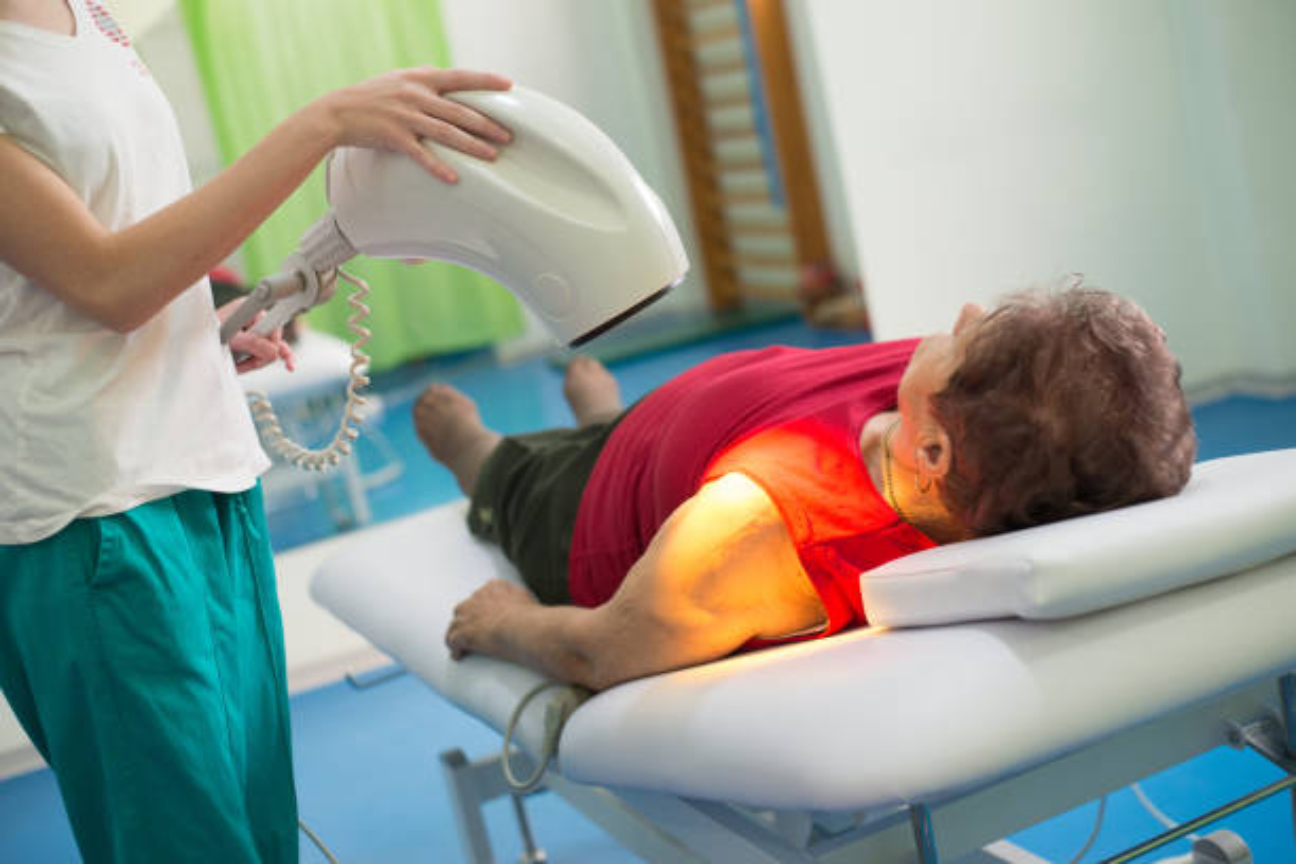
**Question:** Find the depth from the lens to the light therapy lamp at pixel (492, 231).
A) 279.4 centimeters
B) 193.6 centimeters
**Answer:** B)

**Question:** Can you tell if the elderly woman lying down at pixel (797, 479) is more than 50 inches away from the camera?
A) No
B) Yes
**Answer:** B)

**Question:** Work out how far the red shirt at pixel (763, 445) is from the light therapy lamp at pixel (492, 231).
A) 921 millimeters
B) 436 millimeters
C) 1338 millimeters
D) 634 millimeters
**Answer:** B)

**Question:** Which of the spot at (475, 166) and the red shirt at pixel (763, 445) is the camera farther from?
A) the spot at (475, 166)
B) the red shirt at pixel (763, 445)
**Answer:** B)

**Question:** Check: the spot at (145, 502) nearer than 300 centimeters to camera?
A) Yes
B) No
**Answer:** A)

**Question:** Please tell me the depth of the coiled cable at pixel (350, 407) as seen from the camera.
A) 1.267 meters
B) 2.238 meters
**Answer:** B)

